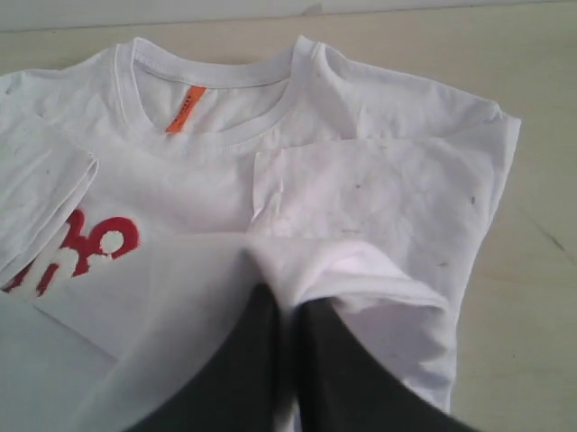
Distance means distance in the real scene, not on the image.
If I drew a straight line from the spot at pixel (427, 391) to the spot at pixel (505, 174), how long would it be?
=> ~0.150 meters
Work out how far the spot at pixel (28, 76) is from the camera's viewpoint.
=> ~0.456 meters
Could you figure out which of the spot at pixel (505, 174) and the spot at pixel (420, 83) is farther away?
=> the spot at pixel (420, 83)
